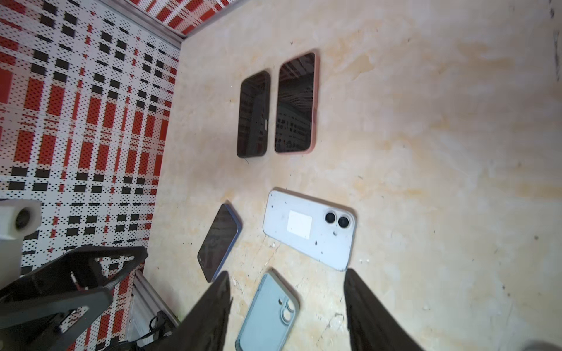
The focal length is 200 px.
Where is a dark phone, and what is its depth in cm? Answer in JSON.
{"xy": [252, 115], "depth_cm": 37.1}
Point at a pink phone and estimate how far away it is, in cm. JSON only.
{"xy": [297, 95], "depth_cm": 31.1}
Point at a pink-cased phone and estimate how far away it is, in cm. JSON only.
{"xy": [313, 51], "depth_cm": 31.4}
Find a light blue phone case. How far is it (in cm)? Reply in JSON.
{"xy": [264, 332], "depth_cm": 30.9}
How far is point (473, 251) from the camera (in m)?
0.180
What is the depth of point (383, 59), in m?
0.247
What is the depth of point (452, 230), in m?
0.191
